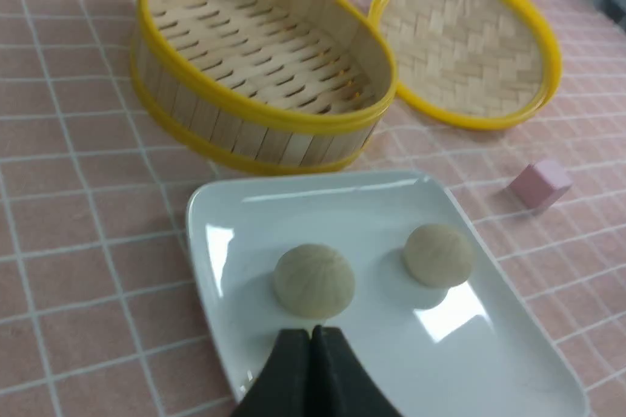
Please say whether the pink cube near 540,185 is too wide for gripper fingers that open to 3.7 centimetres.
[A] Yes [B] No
A
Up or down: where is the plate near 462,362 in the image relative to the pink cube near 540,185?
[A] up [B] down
B
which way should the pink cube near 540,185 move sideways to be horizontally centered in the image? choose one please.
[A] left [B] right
A
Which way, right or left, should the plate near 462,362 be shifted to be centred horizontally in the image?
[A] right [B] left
B
